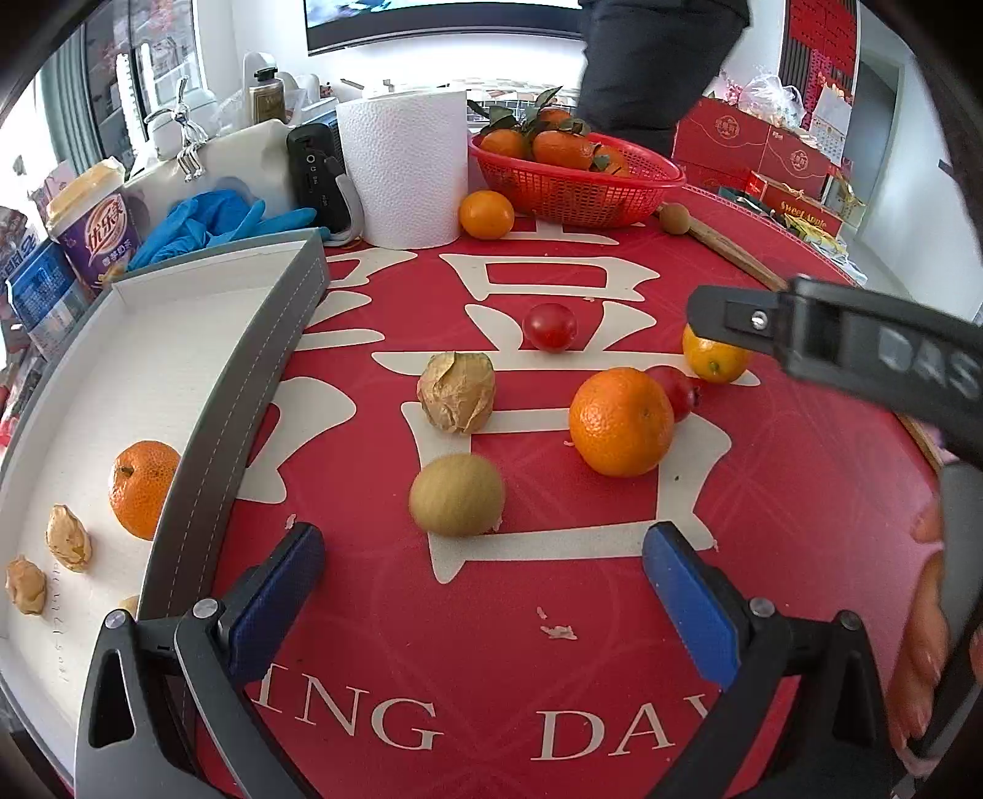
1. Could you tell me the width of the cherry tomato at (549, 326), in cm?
Roughly 2.3 cm
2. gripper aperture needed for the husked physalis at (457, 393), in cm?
Roughly 2.6 cm
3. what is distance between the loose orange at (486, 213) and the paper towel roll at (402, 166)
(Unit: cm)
Roughly 5.7 cm
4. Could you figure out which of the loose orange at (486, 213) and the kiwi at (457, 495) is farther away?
The loose orange
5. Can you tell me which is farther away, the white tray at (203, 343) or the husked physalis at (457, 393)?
The white tray
